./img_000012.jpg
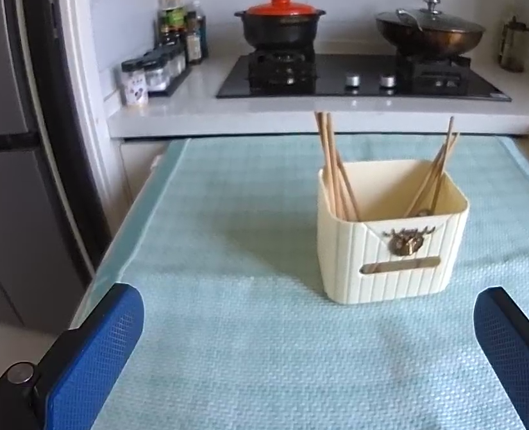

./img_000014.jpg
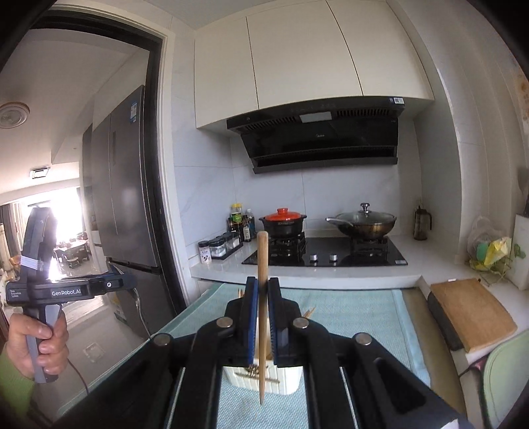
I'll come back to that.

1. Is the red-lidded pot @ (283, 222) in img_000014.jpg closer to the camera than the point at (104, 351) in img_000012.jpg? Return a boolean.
false
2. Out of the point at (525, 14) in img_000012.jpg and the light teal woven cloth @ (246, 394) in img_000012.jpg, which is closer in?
the light teal woven cloth @ (246, 394) in img_000012.jpg
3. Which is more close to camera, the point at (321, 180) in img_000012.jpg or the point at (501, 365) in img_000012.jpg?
the point at (501, 365) in img_000012.jpg
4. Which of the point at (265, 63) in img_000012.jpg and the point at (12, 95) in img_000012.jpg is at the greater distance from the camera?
the point at (265, 63) in img_000012.jpg
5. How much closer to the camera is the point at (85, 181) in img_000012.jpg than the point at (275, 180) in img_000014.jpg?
421 mm
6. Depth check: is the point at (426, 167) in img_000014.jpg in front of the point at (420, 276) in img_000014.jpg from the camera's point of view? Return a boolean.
false
